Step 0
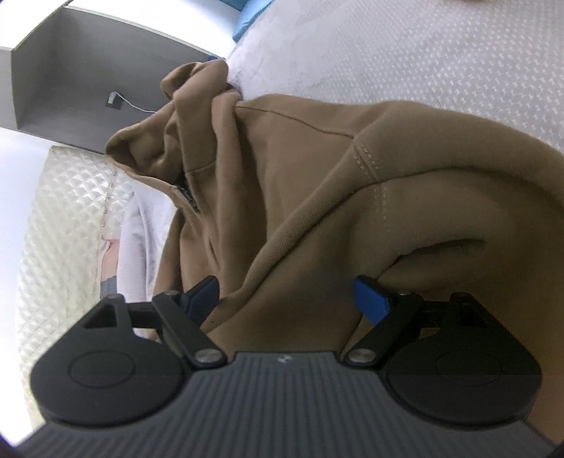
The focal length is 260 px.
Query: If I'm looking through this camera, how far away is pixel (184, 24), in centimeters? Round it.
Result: 101 cm.
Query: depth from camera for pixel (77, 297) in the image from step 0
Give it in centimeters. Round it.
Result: 74 cm.
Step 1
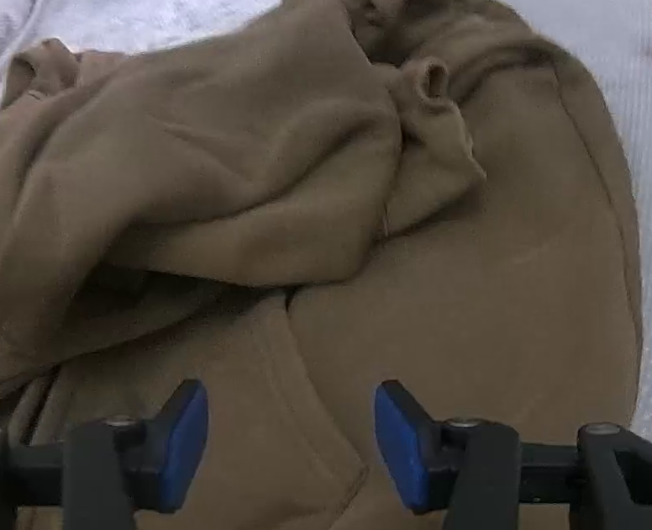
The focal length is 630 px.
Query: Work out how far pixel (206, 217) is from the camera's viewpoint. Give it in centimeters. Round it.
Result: 29 cm.
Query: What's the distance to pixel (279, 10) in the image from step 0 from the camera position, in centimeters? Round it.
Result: 35 cm.
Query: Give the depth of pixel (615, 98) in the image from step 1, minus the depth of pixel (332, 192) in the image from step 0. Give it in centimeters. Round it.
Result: 23 cm.
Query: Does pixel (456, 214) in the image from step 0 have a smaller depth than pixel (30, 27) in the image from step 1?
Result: Yep.
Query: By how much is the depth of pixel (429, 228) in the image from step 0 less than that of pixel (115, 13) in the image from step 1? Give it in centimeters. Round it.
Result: 61 cm.
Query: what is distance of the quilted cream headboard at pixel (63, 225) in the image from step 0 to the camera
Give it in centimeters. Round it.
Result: 79 cm.
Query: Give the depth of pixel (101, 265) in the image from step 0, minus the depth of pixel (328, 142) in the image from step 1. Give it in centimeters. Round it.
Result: 54 cm.
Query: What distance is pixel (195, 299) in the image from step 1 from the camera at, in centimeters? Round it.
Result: 29 cm.
